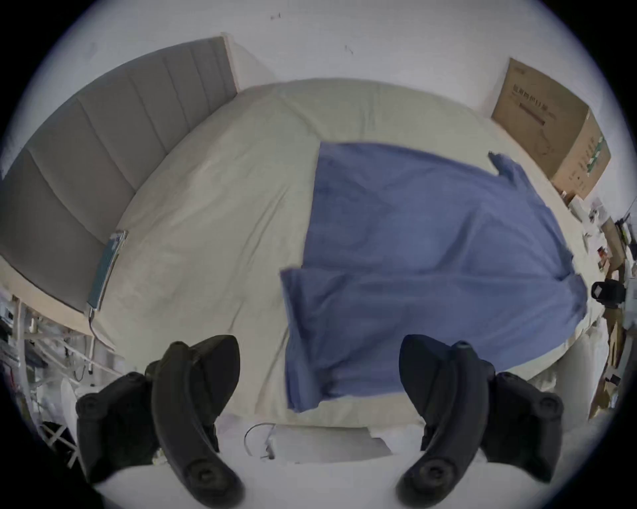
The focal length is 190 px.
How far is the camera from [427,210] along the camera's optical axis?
228mm

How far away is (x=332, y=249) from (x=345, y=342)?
0.319 ft

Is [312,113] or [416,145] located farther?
[312,113]

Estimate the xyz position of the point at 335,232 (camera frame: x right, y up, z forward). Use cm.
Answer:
(2.0, 2.7, 21.5)

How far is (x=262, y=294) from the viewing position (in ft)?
0.61

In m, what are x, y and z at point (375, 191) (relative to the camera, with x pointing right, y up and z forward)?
(0.078, 0.089, 0.244)

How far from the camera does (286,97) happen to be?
1.604ft

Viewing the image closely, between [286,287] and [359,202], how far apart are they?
14.2cm

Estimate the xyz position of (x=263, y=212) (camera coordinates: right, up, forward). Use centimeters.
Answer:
(-7.2, 5.5, 23.5)

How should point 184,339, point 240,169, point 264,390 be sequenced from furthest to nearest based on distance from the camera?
1. point 240,169
2. point 184,339
3. point 264,390

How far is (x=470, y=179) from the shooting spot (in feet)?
0.87

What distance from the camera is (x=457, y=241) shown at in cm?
20.4

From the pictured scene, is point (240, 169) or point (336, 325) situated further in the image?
point (240, 169)

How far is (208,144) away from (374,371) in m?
0.54

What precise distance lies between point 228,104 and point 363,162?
70.5cm

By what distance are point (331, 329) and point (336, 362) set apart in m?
0.03

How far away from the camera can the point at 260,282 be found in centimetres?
19.1

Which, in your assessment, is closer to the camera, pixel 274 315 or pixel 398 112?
pixel 274 315

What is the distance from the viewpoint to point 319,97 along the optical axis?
0.47 metres

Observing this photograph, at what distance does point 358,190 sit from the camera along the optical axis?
0.24m

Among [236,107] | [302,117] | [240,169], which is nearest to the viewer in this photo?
[240,169]

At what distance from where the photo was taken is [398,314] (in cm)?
16.7

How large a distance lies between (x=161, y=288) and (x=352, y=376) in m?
0.25
